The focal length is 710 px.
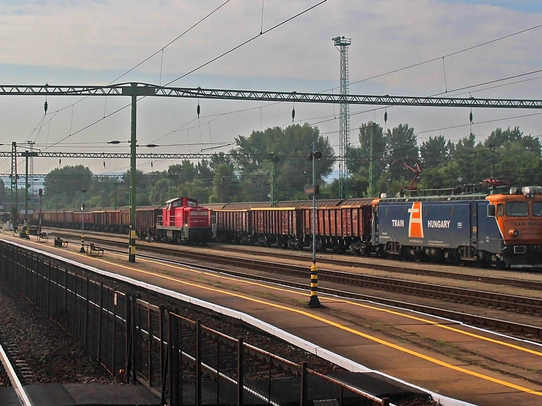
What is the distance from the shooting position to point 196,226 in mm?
50526

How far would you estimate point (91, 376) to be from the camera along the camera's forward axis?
1382 centimetres

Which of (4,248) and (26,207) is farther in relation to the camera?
(26,207)

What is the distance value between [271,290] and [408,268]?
923 centimetres

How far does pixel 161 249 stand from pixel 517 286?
27508 mm

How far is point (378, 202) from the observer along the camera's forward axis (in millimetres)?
35389

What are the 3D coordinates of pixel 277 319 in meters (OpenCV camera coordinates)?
(0.14, 2.48, 15.09)

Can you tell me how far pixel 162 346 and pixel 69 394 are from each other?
169 cm

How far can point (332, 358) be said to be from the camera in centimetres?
1107

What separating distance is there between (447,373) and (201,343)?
12.1ft

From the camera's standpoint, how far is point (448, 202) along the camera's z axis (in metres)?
30.0

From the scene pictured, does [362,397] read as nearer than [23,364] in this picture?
Yes

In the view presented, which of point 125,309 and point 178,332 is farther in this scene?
point 125,309

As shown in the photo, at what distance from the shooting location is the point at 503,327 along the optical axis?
49.6ft

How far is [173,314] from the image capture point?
996 centimetres

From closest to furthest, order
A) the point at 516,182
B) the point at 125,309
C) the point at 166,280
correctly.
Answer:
the point at 125,309, the point at 166,280, the point at 516,182

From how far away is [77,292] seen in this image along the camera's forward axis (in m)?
16.8

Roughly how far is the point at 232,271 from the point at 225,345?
19329 millimetres

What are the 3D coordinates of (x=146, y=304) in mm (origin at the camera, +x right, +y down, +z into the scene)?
(-2040, 1662, 11603)

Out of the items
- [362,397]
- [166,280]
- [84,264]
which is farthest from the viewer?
[84,264]

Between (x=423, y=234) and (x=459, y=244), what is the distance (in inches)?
90.5

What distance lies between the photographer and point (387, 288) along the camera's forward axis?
904 inches

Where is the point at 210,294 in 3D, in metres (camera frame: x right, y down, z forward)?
(-1.70, 2.56, 19.86)
